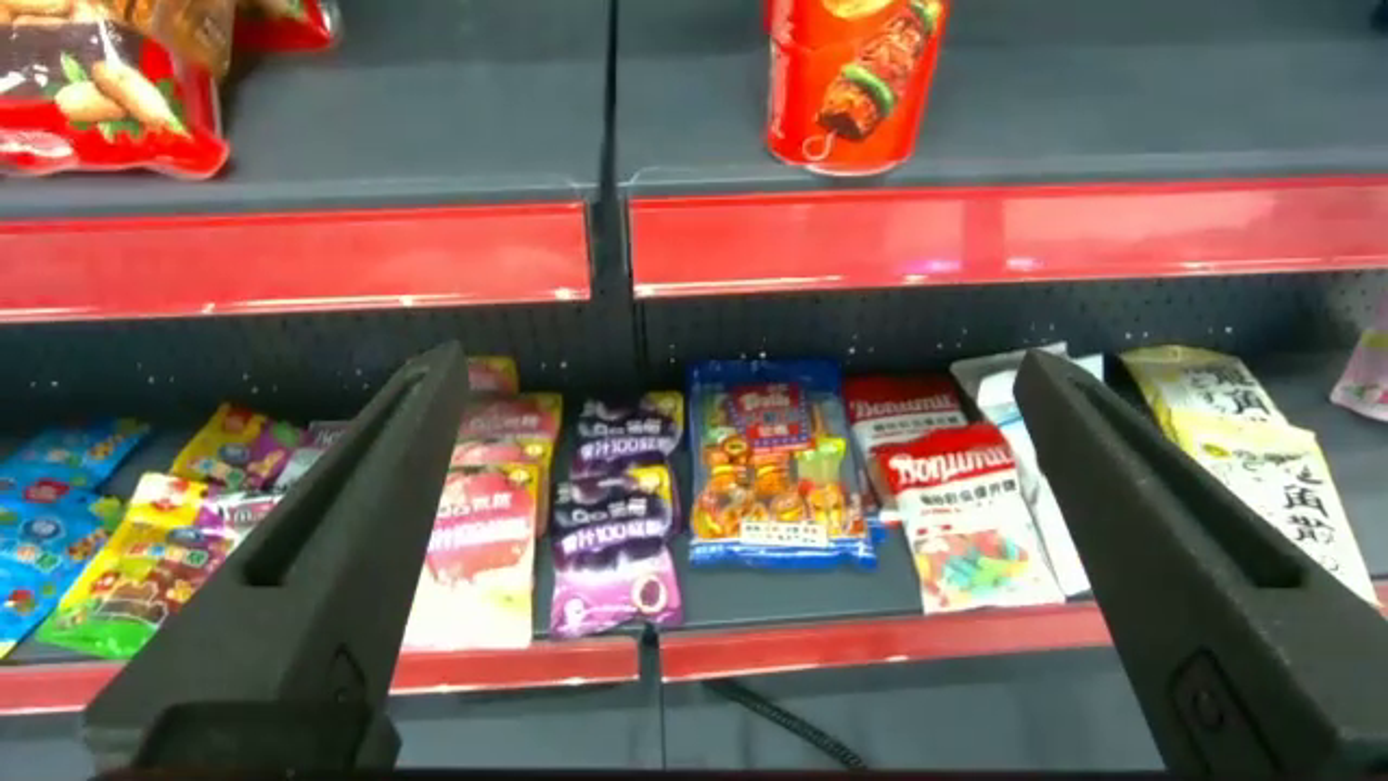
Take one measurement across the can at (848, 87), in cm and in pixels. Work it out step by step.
True size: about 6.1 cm
Edges: (770, 87), (927, 87)
Size in pixels = 927 - 770 = 157 px
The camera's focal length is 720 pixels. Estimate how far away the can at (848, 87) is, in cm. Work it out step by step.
Depth = focal length * true size / size in pixels = 720 * 6.1 / 157 = 28.0 cm
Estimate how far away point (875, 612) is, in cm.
60.8
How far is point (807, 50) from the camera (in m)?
0.27
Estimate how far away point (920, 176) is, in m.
0.29
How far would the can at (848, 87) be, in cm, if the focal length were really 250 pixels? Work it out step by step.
Depth = focal length * true size / size in pixels = 250 * 6.1 / 157 = 9.7 cm
